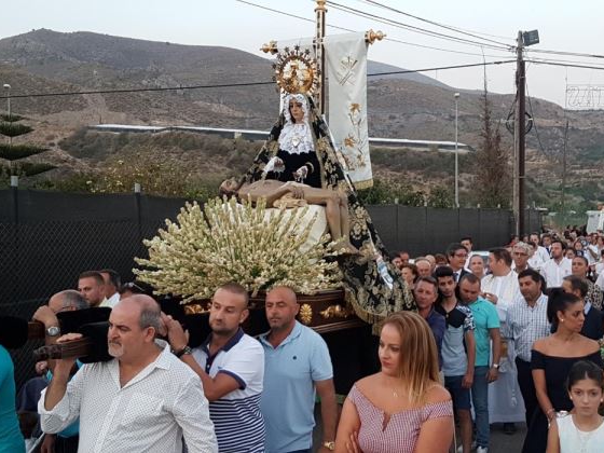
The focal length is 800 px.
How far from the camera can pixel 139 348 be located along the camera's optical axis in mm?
3363

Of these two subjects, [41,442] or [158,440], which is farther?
[41,442]

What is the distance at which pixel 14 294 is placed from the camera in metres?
8.26

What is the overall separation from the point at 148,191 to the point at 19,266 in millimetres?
11248

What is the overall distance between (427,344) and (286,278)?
220 cm

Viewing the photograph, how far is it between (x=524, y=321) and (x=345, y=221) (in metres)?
1.92

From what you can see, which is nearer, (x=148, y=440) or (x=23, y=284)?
(x=148, y=440)

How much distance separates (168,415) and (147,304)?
48 cm

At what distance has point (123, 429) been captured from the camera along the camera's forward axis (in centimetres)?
328

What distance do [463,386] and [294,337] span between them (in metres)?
2.86

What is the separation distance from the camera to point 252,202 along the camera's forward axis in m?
7.19

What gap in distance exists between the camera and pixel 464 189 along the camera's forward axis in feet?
188

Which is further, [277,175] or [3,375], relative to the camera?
[277,175]

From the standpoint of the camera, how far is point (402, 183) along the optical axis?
160 feet

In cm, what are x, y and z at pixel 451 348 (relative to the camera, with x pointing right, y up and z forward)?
(132, -108, 704)

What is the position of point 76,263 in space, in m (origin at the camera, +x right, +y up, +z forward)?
(-2.62, -0.43, 9.24)

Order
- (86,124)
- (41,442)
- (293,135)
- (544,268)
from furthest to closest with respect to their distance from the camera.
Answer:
(86,124), (544,268), (293,135), (41,442)

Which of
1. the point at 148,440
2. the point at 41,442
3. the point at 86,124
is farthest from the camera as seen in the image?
the point at 86,124

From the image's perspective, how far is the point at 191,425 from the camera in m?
3.33

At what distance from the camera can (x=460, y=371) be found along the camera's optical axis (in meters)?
7.06

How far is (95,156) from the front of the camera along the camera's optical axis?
163ft

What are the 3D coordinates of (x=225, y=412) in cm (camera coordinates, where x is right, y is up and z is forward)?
(-38, -94, 402)

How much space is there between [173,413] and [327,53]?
6169 millimetres
